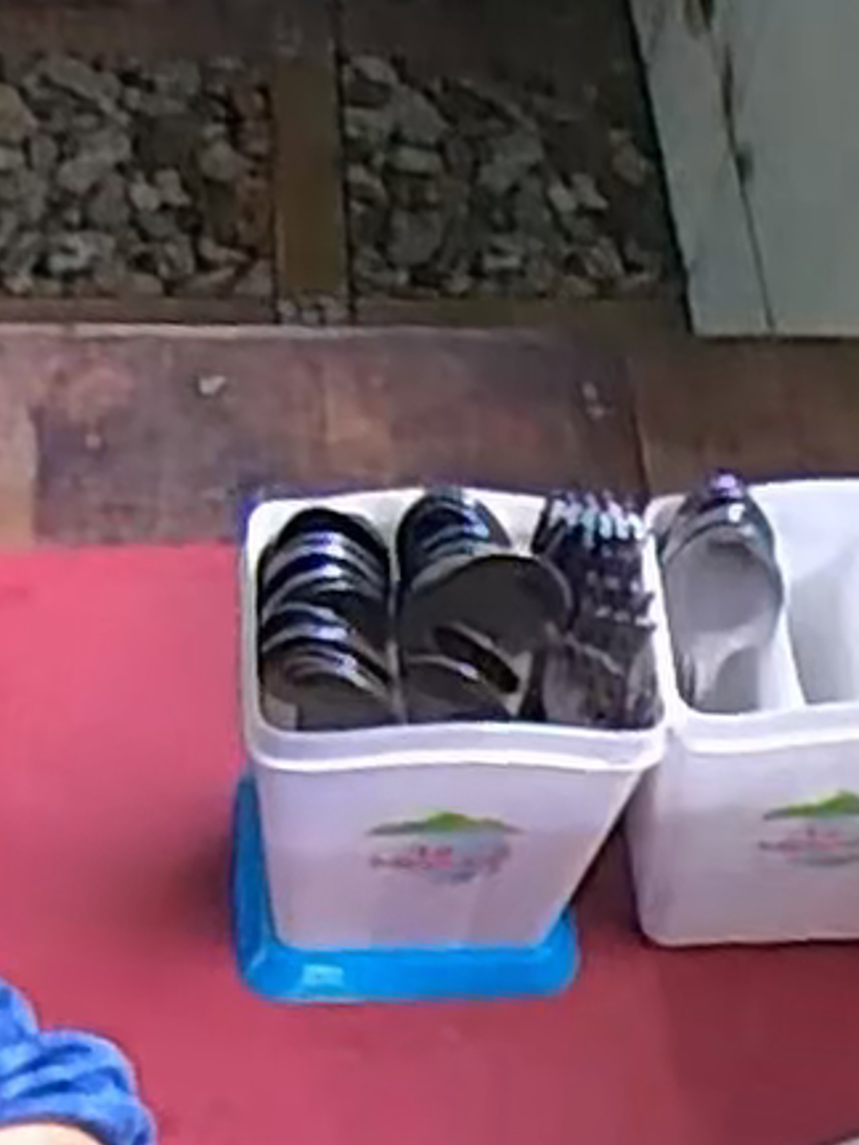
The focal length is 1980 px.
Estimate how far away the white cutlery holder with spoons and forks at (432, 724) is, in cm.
62.8
